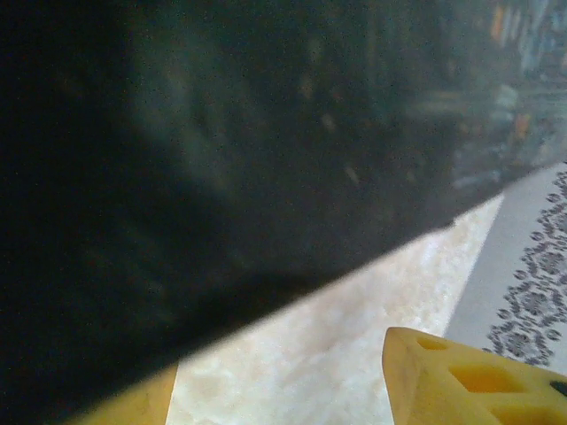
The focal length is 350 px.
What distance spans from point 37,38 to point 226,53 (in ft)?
0.172

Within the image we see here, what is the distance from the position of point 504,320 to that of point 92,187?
21.59 inches

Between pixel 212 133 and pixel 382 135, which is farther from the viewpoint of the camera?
pixel 382 135

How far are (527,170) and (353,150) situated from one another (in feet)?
1.562

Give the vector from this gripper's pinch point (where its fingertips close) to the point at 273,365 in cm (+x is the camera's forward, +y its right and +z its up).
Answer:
(9.2, -0.3, -4.6)

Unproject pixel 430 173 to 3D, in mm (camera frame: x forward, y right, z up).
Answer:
(259, 114, 31)

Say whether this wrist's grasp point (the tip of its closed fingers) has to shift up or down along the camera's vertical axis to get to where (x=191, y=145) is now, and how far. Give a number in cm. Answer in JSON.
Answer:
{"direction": "up", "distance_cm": 5.6}

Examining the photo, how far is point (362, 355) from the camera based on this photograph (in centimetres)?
27.0

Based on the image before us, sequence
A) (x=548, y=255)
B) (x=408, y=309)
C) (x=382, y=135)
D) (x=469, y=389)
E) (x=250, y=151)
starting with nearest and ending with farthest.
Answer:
(x=469, y=389)
(x=250, y=151)
(x=382, y=135)
(x=408, y=309)
(x=548, y=255)

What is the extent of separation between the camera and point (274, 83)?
13.1 centimetres

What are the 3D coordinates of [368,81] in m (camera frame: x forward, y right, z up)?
(0.172, 0.045, 0.066)

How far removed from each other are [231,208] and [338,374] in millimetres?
175

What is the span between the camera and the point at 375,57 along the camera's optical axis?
0.170 m

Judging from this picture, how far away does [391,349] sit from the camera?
8.8 centimetres

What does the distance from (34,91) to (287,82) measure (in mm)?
86

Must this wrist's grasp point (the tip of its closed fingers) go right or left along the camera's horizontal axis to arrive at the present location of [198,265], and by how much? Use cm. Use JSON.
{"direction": "left", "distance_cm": 3.1}

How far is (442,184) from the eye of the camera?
0.931 ft

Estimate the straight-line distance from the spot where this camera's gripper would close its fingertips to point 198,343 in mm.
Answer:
61

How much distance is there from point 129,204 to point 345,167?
4.45 inches

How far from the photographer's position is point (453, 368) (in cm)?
7.0

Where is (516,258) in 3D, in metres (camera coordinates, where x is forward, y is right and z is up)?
(0.491, 0.339, -0.062)

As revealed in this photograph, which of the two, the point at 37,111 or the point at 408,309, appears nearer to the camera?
the point at 37,111

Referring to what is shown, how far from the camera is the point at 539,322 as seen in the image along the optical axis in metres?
0.453

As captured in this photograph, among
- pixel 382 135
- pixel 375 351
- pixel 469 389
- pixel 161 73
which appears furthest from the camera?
pixel 375 351

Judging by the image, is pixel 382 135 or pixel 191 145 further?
pixel 382 135

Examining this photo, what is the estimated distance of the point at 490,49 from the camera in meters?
0.272

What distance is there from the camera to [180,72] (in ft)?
0.333
